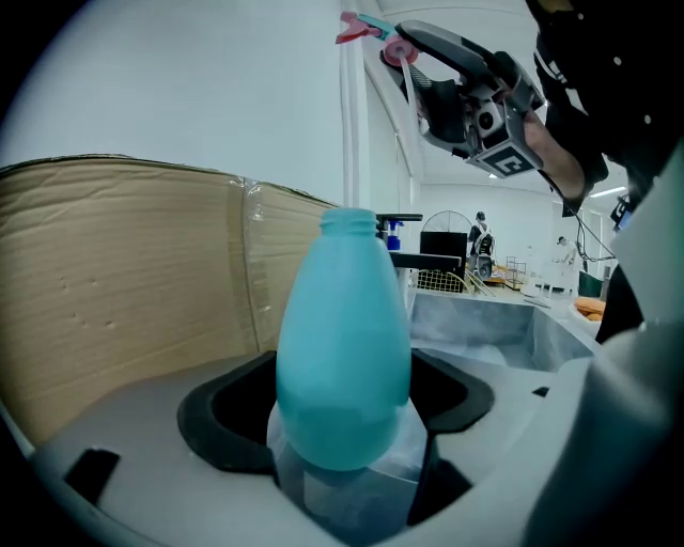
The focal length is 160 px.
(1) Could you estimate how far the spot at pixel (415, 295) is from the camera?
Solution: about 42.8cm
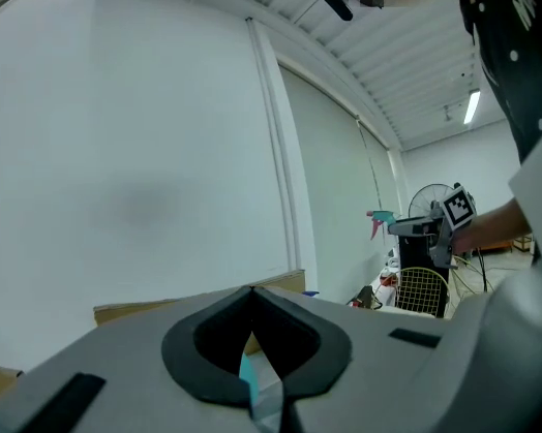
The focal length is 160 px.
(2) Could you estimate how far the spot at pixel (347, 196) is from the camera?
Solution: about 126.9cm
